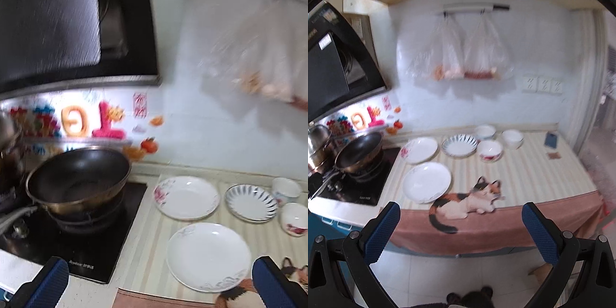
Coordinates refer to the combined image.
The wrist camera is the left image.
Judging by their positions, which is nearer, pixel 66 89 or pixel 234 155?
pixel 66 89

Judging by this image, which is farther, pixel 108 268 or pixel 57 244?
pixel 57 244

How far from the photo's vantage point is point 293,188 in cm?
66.1

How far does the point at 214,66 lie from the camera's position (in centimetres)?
54.2

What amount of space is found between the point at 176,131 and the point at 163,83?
0.168 meters

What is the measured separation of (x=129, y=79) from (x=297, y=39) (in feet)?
1.629

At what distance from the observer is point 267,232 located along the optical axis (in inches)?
22.03

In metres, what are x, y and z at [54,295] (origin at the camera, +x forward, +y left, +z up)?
(0.087, 0.051, -0.068)

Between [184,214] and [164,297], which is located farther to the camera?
[184,214]

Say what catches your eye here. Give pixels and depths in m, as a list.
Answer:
- wok (79, 178): 0.680 m
- large white plate (208, 256): 0.500 m
- cup-shaped bowl (286, 189): 0.675 m
- blue-striped plate (251, 198): 0.694 m
- stove (57, 236): 0.560 m
- red-patterned bowl (297, 218): 0.562 m

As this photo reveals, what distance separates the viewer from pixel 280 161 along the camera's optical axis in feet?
2.308

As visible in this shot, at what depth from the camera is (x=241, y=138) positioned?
701 millimetres

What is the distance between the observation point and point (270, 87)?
1.677 feet

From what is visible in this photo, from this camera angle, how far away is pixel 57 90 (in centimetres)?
64.5

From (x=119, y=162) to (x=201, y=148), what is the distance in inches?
11.25

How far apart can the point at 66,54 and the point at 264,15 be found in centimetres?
50.6

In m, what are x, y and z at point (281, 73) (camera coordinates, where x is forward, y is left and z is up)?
(0.485, -0.323, 0.223)

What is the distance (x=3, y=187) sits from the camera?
0.627m
